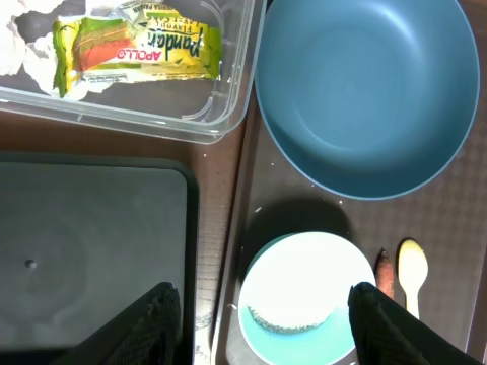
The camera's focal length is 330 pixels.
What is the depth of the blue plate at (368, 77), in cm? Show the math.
Actual size ≈ 19.2 cm
Edges: (259, 99), (477, 99)
Size in the image = 477 - 259 = 218 px
Depth = focal length * actual size / size in the image = 330 * 19.2 / 218 = 29.1 cm
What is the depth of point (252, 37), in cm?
28.8
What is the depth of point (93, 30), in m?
0.217
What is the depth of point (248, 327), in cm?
27.7
